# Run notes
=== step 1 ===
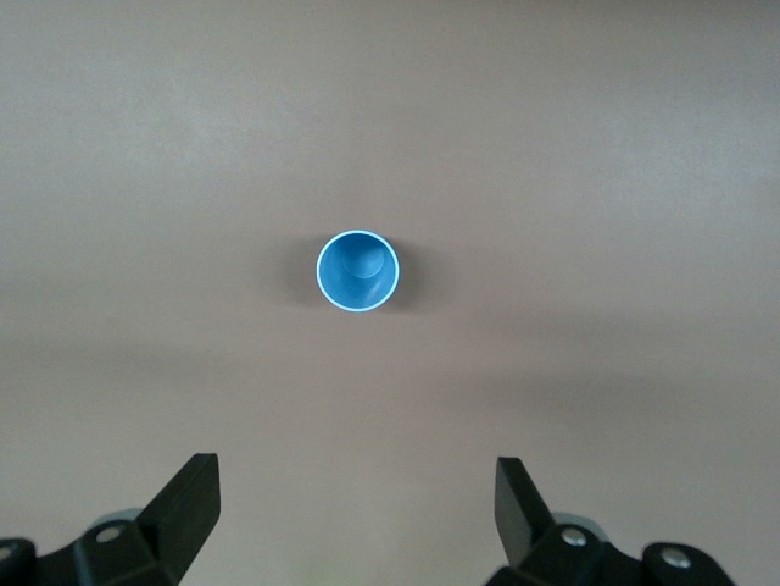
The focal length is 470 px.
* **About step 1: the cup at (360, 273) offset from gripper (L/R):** left 24 mm
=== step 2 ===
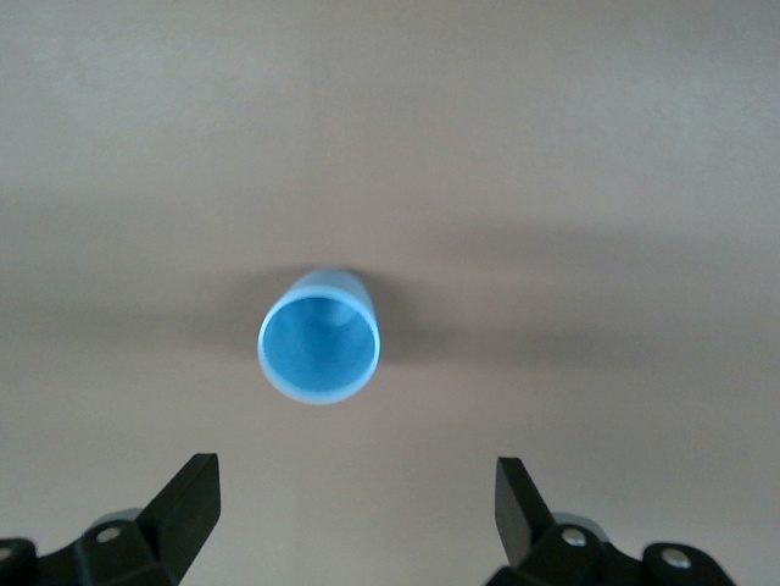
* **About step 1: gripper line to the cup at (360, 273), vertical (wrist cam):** up 40 mm
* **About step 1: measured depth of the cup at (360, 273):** 552 mm
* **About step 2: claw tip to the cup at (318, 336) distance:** 237 mm
